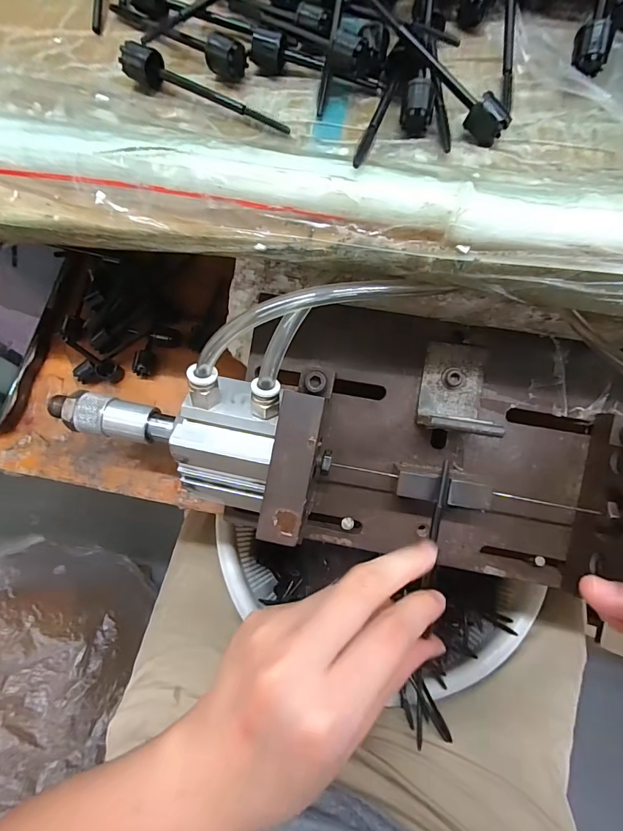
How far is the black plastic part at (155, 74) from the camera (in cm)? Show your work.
Endpoints: (127, 40), (288, 135)
Real span ≈ 8.7 cm
Span in the image = √((288 − 127)² + (135 − 40)²) = 187 px
Focal length ≈ 410 px
Distance from the camera = focal length × real span / span in the image = 410 × 8.7 / 187 = 19.1 cm
